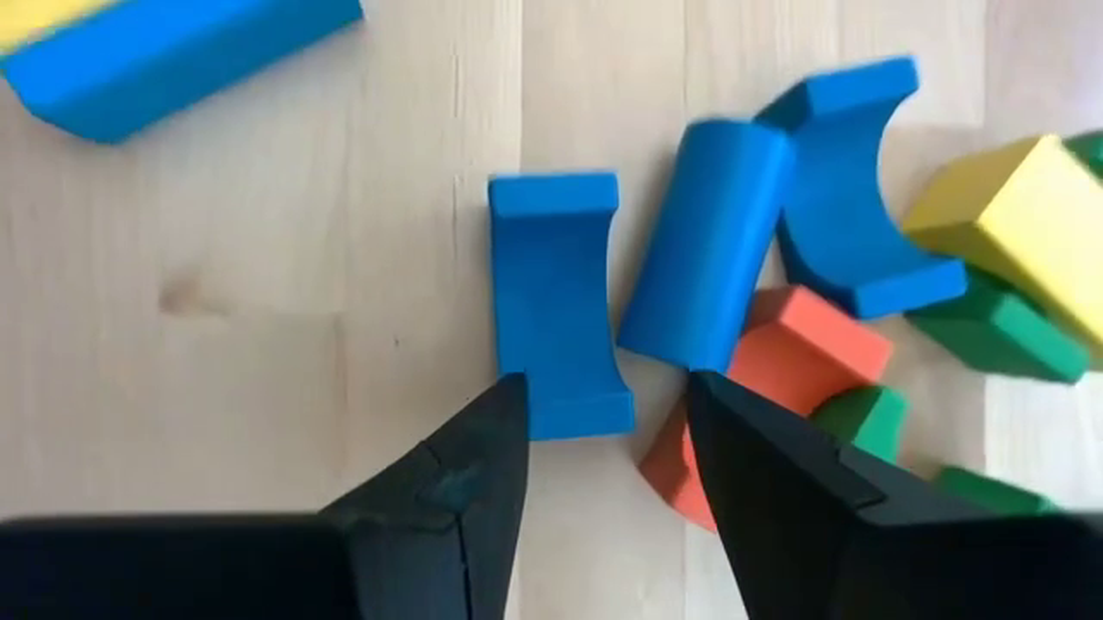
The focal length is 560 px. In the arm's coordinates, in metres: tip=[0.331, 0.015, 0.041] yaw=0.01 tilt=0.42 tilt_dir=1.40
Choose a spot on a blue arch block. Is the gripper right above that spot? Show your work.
Blue arch block: pixel (555, 300)
Where the gripper would land: (583, 395)
Gap right in the picture ≈ -0.006 m
Gap up in the picture ≈ 0.023 m
Picture right, in the arm's axes = (cos(yaw), sin(yaw)) = (cos(0.01), sin(0.01)) = (1.000, 0.010)
Picture up, in the arm's axes = (-sin(yaw), cos(yaw)) = (-0.010, 1.000)
Move = gap right · picture right + gap up · picture up = -0.006 · (1.000, 0.010) + 0.023 · (-0.010, 1.000) = (-0.006, 0.023) m
Target = tip + move = (0.331, 0.015) + (-0.006, 0.023) = (0.325, 0.038) m
Length of the move = √((-0.006)² + 0.023²) = 0.024 m
Lined up (within 0.02 m)? 0.024 ≥ 0.02, so no
